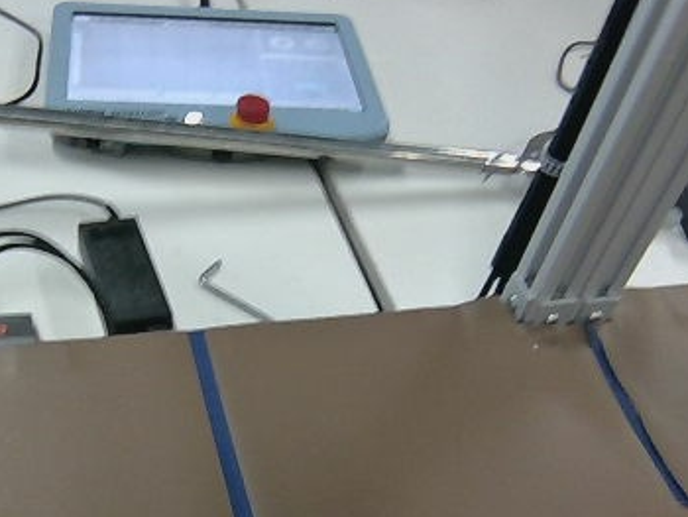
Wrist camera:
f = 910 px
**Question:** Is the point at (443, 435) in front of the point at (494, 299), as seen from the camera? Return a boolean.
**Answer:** true

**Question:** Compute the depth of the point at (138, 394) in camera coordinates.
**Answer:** The camera sees the point at (138, 394) at a depth of 49.4 centimetres.

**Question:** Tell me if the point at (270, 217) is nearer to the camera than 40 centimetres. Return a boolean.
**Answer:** false

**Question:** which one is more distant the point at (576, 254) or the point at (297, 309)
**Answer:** Looking at the point at (576, 254) and the point at (297, 309), the one further back is the point at (297, 309).

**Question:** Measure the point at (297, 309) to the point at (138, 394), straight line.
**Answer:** The vector from the point at (297, 309) to the point at (138, 394) has a length of 19.5 centimetres.

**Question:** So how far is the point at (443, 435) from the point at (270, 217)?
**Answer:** distance from the point at (443, 435) to the point at (270, 217) is roughly 28.5 centimetres

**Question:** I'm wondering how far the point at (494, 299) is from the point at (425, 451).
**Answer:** The actual distance between the point at (425, 451) and the point at (494, 299) is close to 13.4 centimetres.

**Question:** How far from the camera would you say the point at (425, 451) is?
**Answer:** The point at (425, 451) appears at a camera distance of 50.7 centimetres.

